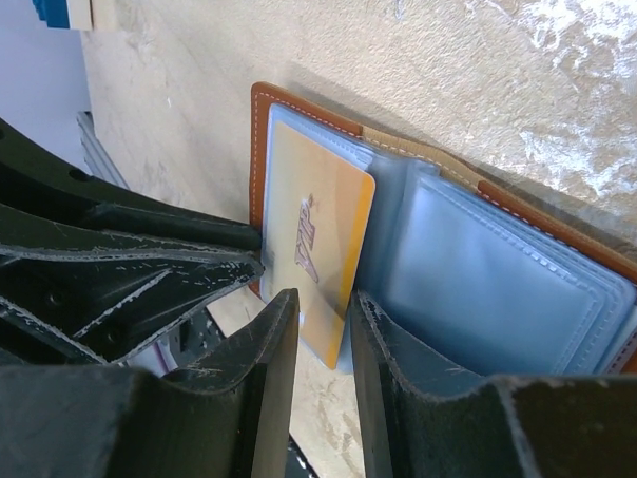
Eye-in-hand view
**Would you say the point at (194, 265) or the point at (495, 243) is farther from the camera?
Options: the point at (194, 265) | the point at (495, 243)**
the point at (194, 265)

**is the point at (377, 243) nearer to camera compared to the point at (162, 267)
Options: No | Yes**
Yes

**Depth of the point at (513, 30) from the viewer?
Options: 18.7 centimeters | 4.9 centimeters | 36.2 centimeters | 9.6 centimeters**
9.6 centimeters

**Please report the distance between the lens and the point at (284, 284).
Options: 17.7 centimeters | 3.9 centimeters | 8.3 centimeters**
17.7 centimeters

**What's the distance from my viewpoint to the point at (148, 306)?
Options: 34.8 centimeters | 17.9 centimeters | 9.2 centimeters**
17.9 centimeters

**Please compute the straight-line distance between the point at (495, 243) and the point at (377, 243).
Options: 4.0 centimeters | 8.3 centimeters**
4.0 centimeters

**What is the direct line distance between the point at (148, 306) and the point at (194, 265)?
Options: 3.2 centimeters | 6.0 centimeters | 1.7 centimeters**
3.2 centimeters

